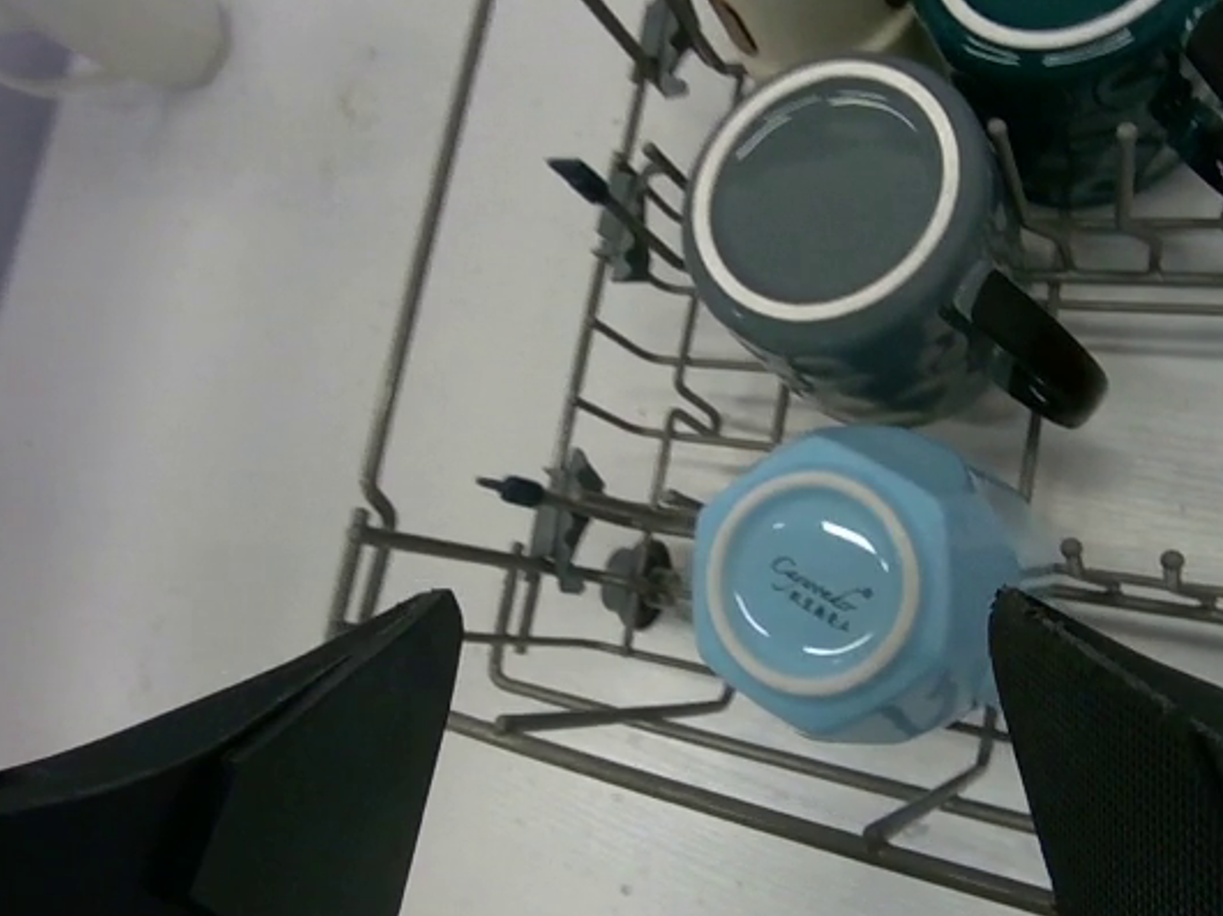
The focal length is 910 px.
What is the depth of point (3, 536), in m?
0.58
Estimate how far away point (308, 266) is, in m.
0.51
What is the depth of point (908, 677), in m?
0.18
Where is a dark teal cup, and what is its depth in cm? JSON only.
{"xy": [1081, 31], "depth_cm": 21.8}
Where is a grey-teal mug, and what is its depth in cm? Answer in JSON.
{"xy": [850, 222], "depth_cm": 22.7}
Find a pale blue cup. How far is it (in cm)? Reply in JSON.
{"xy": [854, 561], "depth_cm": 18.8}
